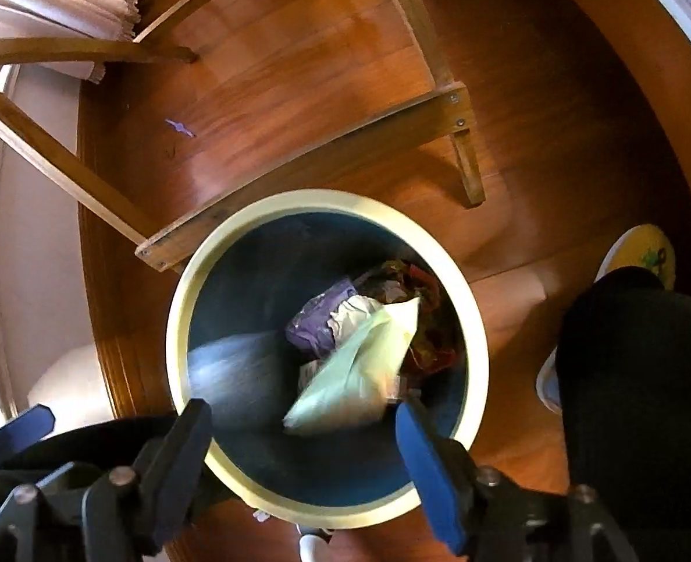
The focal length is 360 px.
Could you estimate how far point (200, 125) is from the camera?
0.57 metres

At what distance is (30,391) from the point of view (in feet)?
1.25

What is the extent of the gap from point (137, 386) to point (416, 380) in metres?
0.53

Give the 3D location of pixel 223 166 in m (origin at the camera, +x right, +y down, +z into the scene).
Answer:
(-0.199, -0.195, 0.553)

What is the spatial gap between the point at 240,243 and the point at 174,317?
81 millimetres

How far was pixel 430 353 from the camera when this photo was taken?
321 millimetres

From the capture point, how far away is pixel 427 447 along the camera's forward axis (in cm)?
8.8

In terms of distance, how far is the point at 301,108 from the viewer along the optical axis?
51.1 centimetres

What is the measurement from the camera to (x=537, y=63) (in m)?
0.39

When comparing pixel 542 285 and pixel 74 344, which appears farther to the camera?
pixel 74 344

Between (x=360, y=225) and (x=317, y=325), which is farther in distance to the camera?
(x=317, y=325)

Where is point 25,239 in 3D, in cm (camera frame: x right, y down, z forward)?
(-56.2, -9.1, 44.2)

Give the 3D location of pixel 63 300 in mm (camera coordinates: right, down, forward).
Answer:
(-508, 24, 498)

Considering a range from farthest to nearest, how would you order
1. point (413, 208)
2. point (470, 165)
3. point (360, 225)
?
point (413, 208), point (470, 165), point (360, 225)

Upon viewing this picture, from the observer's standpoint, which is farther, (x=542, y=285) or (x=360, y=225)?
(x=542, y=285)

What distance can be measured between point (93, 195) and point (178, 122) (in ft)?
1.12

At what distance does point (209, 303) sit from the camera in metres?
0.28

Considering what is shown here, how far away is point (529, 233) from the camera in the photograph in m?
0.41

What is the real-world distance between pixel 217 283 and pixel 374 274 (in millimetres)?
199

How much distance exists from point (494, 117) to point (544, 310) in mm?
260

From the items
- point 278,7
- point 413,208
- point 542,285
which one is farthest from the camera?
point 278,7

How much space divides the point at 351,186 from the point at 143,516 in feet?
1.52

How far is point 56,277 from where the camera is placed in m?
0.49
